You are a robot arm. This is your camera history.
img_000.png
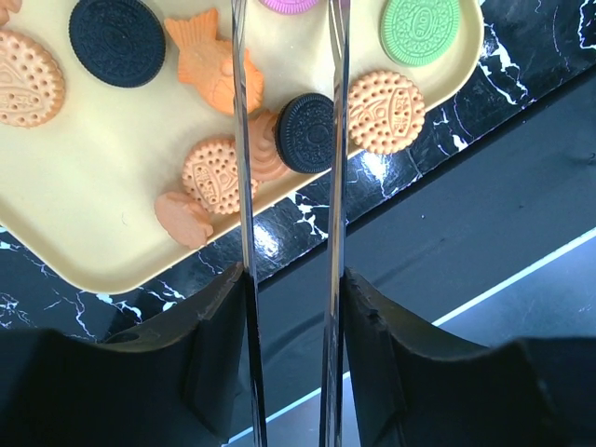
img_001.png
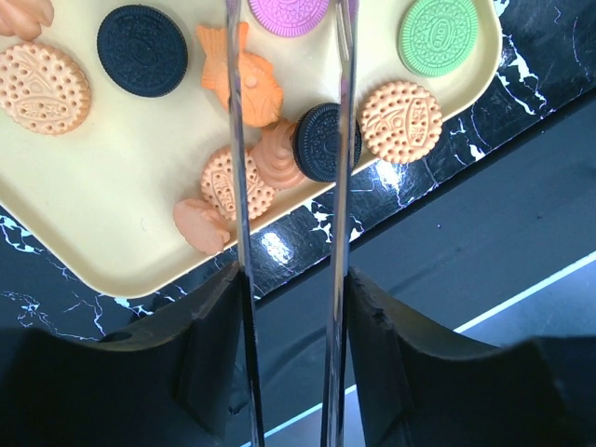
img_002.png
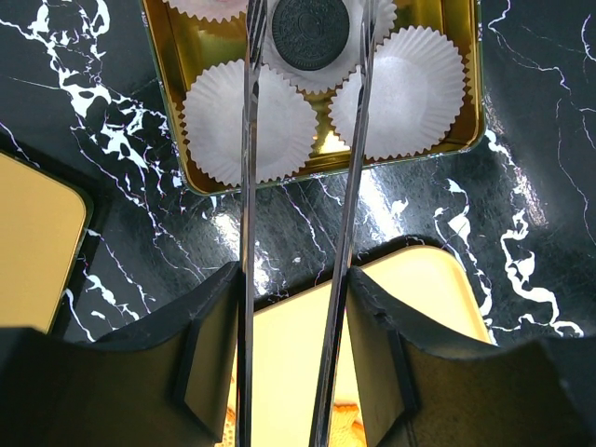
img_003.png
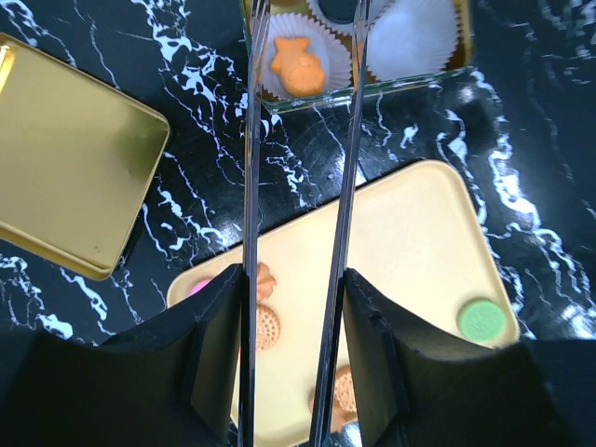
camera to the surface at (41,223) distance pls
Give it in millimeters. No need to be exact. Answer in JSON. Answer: {"value_mm": 353}
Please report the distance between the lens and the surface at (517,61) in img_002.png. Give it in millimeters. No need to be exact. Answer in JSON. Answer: {"value_mm": 234}
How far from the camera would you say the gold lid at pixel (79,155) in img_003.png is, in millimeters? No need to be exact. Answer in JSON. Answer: {"value_mm": 340}
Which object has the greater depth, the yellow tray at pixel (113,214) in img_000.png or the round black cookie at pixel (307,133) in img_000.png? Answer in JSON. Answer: {"value": "yellow tray"}
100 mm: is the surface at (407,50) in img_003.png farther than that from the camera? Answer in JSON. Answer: {"value": true}
